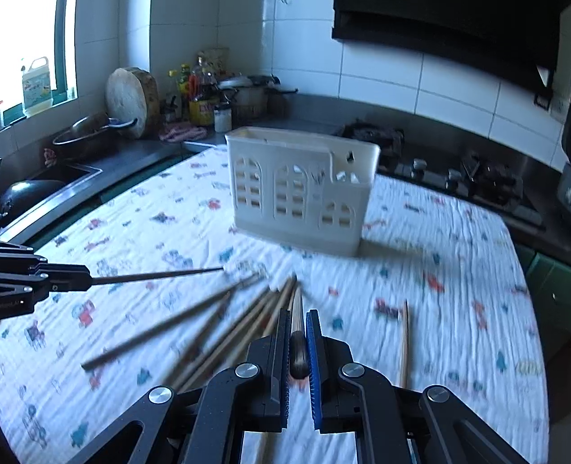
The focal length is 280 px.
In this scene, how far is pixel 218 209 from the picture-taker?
0.475 metres

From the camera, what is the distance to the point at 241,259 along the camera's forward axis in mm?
365

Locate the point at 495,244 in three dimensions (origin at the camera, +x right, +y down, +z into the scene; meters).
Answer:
(0.401, 0.018, 0.420)

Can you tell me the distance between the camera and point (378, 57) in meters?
0.919

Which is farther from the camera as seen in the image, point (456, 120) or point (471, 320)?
point (456, 120)

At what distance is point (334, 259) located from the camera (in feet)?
1.213

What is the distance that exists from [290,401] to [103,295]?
0.265m

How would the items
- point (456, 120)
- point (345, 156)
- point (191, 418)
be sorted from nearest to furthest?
1. point (191, 418)
2. point (345, 156)
3. point (456, 120)

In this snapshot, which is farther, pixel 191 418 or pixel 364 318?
pixel 364 318

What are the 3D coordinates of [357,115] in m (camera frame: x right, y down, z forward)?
(0.299, -0.494, 1.073)

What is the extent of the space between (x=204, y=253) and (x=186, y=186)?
239 mm

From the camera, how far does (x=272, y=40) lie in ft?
3.490

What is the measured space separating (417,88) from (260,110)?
66.9 centimetres

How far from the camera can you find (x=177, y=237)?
402 mm

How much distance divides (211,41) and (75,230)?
1197 millimetres

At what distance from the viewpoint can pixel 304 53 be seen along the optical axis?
41.07 inches

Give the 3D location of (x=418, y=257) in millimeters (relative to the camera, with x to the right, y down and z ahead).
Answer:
(198, 36, 379)

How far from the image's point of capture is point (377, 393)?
0.213 ft

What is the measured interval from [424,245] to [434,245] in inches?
0.89

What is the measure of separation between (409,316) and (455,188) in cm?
55.2

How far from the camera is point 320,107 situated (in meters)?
1.126

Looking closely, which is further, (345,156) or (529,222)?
(529,222)

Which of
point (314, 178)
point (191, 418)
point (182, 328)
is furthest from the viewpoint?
point (314, 178)
